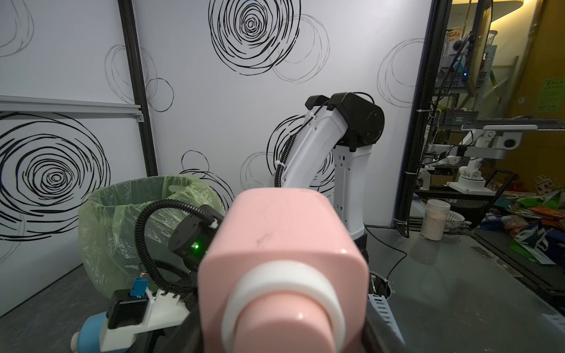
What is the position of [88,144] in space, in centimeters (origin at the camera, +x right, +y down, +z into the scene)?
(-60.1, -10.0, 61.5)

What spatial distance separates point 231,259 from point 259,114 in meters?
0.725

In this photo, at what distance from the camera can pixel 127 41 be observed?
0.716 m

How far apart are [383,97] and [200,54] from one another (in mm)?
666

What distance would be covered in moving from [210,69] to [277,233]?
80.4 centimetres

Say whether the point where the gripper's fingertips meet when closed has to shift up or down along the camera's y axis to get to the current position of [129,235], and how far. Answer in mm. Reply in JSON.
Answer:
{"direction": "down", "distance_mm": 41}

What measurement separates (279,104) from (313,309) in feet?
2.380

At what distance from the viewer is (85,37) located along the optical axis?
590mm

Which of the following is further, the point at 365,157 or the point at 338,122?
the point at 365,157

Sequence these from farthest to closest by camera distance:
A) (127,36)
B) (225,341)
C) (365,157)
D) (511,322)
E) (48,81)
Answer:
(127,36) → (48,81) → (511,322) → (365,157) → (225,341)

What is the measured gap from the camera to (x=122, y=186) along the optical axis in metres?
0.474

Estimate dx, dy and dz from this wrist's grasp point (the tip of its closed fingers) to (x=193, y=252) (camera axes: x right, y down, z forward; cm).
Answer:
(-10.7, 3.4, 14.7)

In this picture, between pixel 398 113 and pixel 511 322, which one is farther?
pixel 398 113

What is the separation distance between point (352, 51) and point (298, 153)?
0.524 metres

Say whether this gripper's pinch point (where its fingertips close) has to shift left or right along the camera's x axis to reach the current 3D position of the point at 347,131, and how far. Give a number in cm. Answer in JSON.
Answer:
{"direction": "right", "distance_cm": 11.7}

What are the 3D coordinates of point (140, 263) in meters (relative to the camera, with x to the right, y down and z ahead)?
(-0.241, 0.137, 0.339)

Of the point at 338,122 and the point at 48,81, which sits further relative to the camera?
the point at 48,81

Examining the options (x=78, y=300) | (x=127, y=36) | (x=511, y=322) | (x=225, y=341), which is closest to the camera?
(x=225, y=341)

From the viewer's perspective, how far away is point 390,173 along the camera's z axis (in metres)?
0.732

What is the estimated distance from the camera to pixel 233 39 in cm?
69.0

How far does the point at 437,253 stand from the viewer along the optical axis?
627 mm

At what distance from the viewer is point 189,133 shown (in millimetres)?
798

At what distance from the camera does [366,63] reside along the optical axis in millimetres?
654

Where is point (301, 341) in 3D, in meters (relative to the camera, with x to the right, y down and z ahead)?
(0.006, 0.042, 0.054)

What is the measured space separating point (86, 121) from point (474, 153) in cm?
121.7

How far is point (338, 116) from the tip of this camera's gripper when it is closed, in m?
0.285

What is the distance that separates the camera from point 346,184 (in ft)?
1.293
